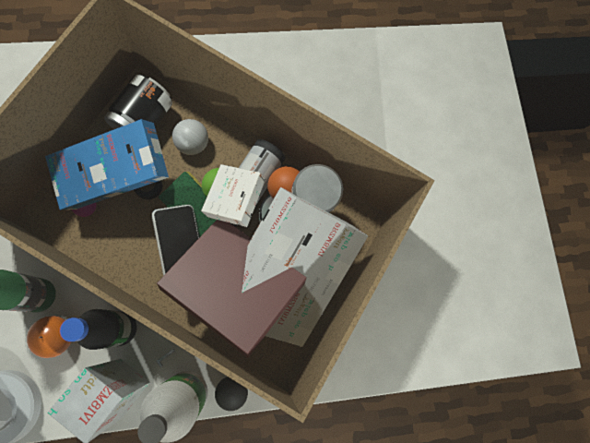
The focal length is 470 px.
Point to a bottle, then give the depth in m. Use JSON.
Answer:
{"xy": [100, 329], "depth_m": 0.671}

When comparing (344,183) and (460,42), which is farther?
(460,42)

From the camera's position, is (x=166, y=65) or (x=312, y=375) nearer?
(x=312, y=375)

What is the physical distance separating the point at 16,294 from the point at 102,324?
145mm

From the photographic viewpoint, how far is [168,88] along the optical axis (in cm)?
94.1

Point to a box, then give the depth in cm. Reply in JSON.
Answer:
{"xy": [220, 288], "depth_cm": 69.9}

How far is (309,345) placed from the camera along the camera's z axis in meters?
0.859

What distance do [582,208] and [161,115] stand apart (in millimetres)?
1663

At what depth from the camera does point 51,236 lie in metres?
0.857

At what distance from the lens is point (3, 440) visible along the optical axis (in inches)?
29.53

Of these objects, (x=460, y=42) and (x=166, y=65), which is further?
(x=460, y=42)

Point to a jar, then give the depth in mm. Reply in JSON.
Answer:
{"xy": [139, 102], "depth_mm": 841}

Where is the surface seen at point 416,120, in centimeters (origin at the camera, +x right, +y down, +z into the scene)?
(25.4, -21.1, 98.2)

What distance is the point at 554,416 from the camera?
1.637m

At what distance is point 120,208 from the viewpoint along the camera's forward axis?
2.888ft

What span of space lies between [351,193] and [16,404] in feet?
2.257

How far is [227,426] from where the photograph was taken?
60.21 inches

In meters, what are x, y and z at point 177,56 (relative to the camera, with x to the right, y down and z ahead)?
(-0.203, -0.285, 0.811)

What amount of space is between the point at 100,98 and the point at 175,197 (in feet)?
0.876

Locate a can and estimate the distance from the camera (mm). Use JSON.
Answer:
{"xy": [319, 186], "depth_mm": 784}

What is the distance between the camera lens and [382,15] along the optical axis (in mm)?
1922
